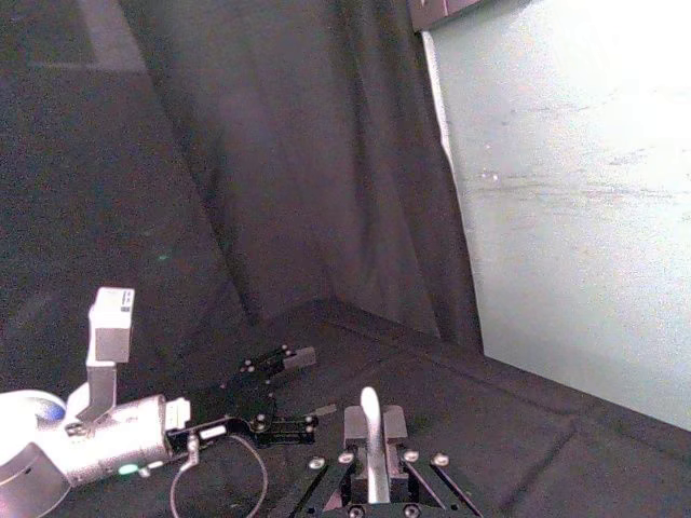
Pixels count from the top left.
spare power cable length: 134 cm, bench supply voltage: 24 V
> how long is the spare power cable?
134 cm
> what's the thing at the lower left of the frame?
It's a white and silver robot arm with a black gripper on the end.
> Find out if the black curtain at (269, 161) is farther than 60 centimetres from the camera
Yes or no?
yes
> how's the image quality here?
grainy, with the right side overexposed
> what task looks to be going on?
unclear, maybe gripping a thin pale object
> is the spot at (487, 425) closer than 76 centimetres to the camera
Yes or no?
yes
